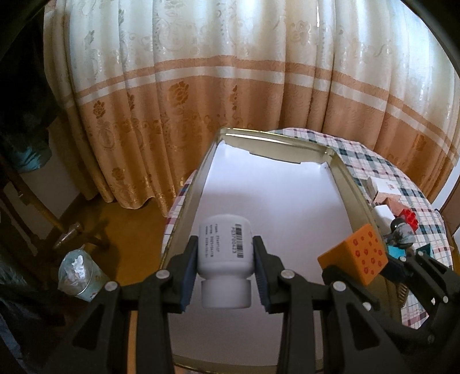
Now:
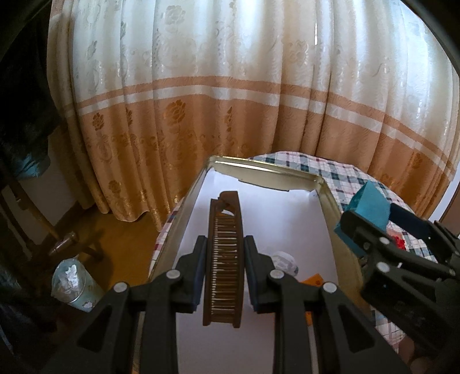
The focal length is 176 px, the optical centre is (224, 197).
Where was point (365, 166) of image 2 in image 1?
[371, 144]
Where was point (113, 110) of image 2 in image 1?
[114, 96]
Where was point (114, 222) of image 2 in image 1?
[119, 209]
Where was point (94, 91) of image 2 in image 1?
[93, 79]
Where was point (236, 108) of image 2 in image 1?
[240, 87]
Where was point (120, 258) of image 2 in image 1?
[127, 246]
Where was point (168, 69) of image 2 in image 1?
[170, 51]
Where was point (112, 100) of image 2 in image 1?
[113, 86]
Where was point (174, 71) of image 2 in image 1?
[175, 53]
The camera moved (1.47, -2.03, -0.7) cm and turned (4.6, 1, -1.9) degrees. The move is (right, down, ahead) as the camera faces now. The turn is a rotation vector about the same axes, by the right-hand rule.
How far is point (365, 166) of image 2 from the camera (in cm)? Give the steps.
Same point in image 1: (371, 144)
Lens distortion: too large to triangulate
Estimated depth ≈ 39.2 cm
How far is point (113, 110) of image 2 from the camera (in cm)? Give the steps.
Same point in image 1: (114, 96)
Lens distortion: too large to triangulate
Estimated depth ≈ 55.1 cm
